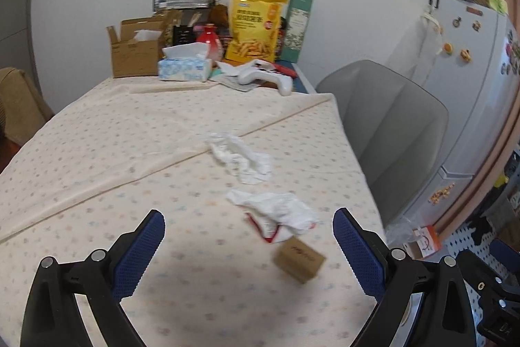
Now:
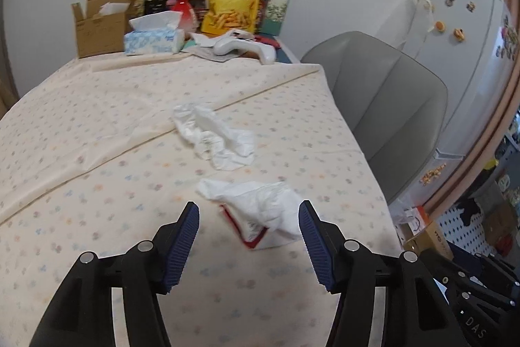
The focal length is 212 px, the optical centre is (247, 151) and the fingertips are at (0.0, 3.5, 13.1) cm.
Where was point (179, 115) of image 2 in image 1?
[214, 140]
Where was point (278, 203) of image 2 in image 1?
[288, 207]
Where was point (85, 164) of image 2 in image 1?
[136, 173]
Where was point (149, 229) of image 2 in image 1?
[189, 225]
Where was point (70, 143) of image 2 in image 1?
[118, 156]
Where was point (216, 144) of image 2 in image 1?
[242, 164]
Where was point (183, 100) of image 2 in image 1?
[214, 126]
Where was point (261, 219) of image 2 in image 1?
[274, 218]
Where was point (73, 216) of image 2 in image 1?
[125, 212]
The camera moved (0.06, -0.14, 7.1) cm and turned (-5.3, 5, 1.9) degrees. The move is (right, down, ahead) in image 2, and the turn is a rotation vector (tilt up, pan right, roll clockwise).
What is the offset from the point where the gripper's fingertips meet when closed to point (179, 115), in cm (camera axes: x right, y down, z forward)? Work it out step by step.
Match in image 1: (214, 140)
Lens distortion: too large to triangulate
Estimated depth ~ 22.2 cm
Right of the camera ~ -7.5 cm
Down from the camera ~ -4.0 cm
Offset = (right, down, depth) - fingertips = (-7.5, -4.0, 22.2) - (0.0, 3.5, 13.1) = (-7.5, -7.5, 9.1) cm
Between the fingers? no
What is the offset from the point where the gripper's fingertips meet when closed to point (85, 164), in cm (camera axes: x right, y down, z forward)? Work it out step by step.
Match in image 1: (136, 173)
Lens distortion: too large to triangulate
Estimated depth ~ 18.7 cm
Right of the camera ~ -18.2 cm
Down from the camera ~ 1.4 cm
Offset = (right, down, depth) - fingertips = (-18.2, 1.4, 18.7) - (0.0, 3.5, 13.1) = (-18.2, -2.1, 5.6) cm
Between the fingers? no
